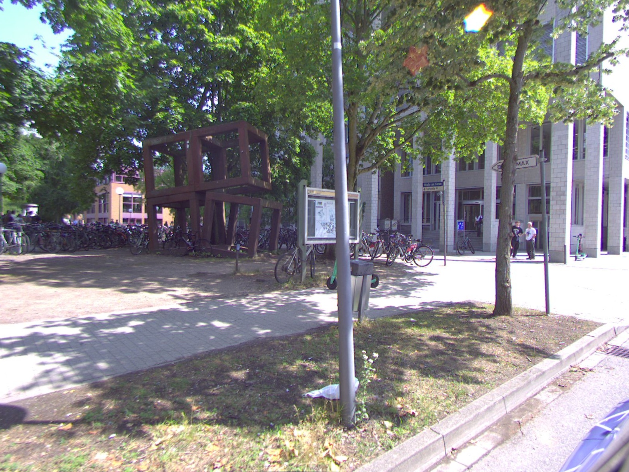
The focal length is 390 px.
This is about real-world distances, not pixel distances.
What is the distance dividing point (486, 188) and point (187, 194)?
19.5 m

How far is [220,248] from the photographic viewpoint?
1397 centimetres

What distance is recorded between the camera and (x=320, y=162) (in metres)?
29.9

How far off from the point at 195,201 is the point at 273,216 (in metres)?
3.06

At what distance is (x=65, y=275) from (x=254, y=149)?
35.9ft

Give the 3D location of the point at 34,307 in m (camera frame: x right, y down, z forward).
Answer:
(-4.29, 1.05, 5.77)

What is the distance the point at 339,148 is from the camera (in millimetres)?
2817

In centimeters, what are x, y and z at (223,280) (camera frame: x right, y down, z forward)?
(-205, 96, 877)

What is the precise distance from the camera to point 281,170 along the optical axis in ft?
55.4

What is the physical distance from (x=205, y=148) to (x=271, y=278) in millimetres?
9075

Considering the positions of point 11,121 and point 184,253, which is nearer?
point 11,121

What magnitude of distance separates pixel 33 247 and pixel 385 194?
30605 mm

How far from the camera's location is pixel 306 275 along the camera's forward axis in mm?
8783

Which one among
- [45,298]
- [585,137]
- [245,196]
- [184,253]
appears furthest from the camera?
[585,137]

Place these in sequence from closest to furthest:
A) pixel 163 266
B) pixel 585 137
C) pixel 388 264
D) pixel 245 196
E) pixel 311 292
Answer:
pixel 311 292, pixel 163 266, pixel 388 264, pixel 245 196, pixel 585 137

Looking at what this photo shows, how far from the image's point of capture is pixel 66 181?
1807 centimetres

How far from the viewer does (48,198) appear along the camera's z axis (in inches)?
1658

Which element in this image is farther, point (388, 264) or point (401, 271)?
point (388, 264)

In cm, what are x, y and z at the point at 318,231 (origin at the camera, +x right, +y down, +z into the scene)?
(9, -11, 911)

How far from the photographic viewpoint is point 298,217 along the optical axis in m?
8.57

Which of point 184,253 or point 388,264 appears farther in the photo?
point 184,253

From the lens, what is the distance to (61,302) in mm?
6188

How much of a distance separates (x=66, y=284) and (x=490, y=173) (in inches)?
973
